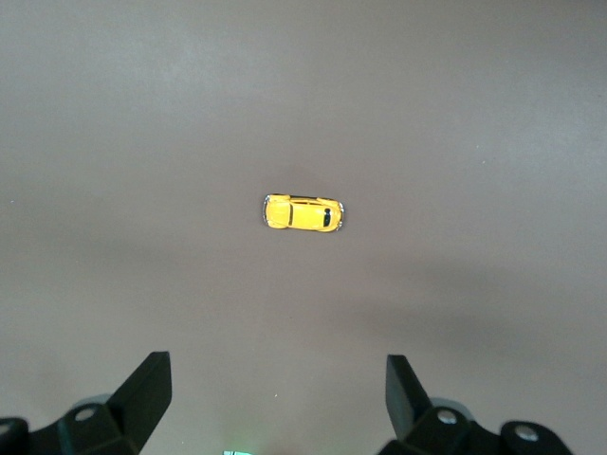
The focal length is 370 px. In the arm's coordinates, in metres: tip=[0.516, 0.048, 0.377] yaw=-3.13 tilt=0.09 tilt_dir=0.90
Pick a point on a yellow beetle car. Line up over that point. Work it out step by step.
Yellow beetle car: pixel (296, 212)
Spot straight below the gripper: (310, 225)
Error right in the image ≈ -0.019 m
Error up in the image ≈ 0.018 m
Image right, in the arm's axes = (cos(yaw), sin(yaw)) = (cos(-3.13), sin(-3.13)) = (-1.000, -0.012)
Image up, in the arm's axes = (-sin(yaw), cos(yaw)) = (0.012, -1.000)
Move = error right * image right + error up * image up = -0.019 * (-1.000, -0.012) + 0.018 * (0.012, -1.000) = (0.019, -0.018) m
New position = tip + move = (0.516, 0.048) + (0.019, -0.018) = (0.535, 0.030) m
Length of the move = sqrt(0.019^2 + (-0.018)^2) = 0.026 m
Already lined up (within 0.02 m)? 0.026 >= 0.02, so no
